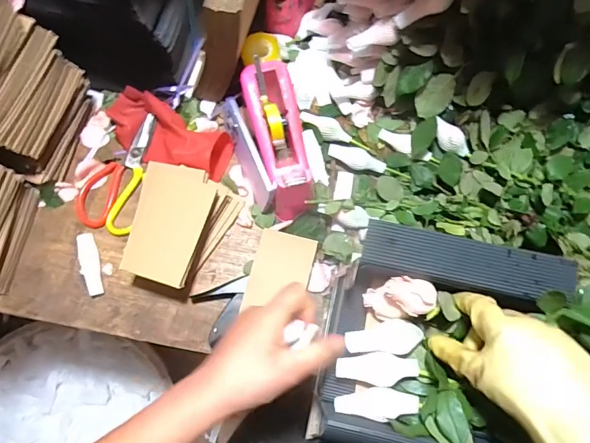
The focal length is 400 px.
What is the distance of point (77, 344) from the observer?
94.7 centimetres

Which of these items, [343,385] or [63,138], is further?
[63,138]

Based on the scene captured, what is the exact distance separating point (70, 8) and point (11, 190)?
0.788 ft

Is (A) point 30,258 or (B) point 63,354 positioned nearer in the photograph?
(A) point 30,258

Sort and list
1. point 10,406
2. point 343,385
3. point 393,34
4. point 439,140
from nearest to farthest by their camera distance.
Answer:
1. point 343,385
2. point 393,34
3. point 439,140
4. point 10,406

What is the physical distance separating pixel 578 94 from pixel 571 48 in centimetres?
9.7

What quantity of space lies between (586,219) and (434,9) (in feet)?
1.205

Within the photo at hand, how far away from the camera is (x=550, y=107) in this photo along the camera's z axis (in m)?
0.552

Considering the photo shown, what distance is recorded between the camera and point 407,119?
61.1 centimetres

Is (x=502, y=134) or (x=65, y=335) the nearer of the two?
(x=502, y=134)

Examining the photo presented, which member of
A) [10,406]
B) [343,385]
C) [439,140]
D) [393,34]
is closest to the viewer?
[343,385]

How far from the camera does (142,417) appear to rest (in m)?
0.334

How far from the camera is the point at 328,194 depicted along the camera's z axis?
1.940 ft

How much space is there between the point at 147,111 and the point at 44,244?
24.3 centimetres

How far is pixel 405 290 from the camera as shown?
38.7 centimetres

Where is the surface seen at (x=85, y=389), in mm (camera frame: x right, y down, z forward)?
(-489, 391, 924)

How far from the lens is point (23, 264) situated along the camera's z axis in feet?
1.835

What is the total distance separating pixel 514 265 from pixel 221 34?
0.414 metres

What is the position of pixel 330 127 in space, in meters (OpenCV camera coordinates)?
(0.052, -0.140, 0.593)

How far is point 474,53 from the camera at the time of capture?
0.530m

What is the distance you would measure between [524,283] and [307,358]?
0.225 metres

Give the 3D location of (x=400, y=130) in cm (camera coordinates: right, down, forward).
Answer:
(16.2, -14.0, 61.1)

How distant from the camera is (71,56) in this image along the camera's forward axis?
1.726 feet
